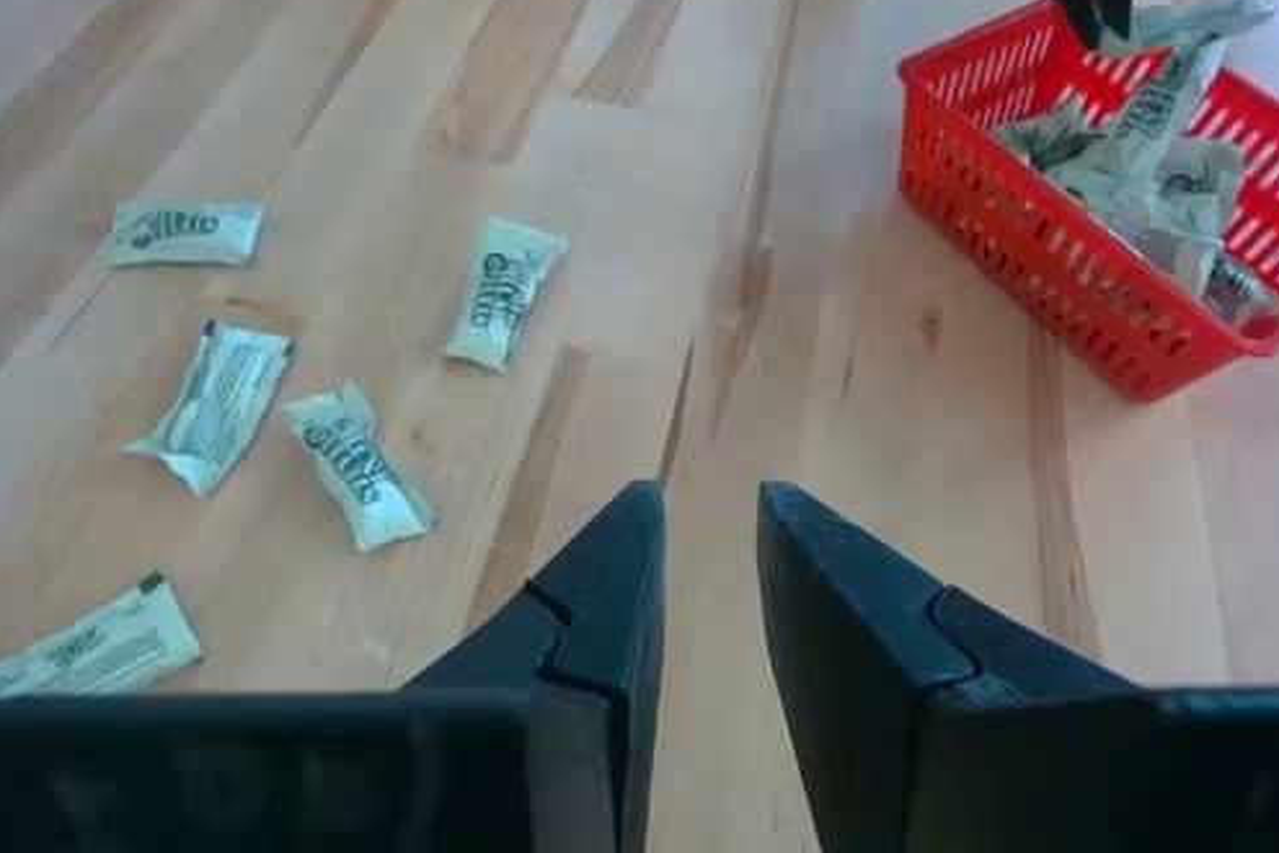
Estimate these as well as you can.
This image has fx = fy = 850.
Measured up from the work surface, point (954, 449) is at 0.0 centimeters.
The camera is 23.9 centimeters above the work surface.
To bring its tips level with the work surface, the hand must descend 13.8 centimeters.
